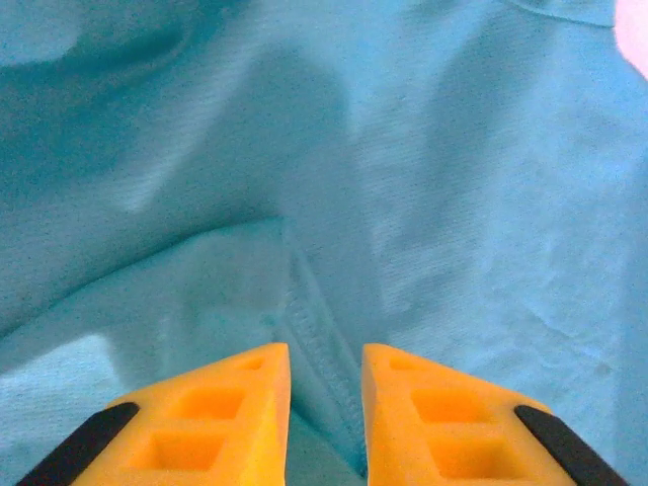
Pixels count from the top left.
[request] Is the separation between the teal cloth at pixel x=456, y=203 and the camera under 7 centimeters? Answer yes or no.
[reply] no
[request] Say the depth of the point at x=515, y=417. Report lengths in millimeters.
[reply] 62 millimeters
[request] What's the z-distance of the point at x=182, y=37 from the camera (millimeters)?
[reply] 107 millimeters
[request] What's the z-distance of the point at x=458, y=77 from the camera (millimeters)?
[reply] 146 millimeters
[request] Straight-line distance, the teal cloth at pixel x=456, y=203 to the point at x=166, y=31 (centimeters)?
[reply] 11.5 centimeters
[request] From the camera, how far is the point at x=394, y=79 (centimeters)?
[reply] 13.6 centimeters
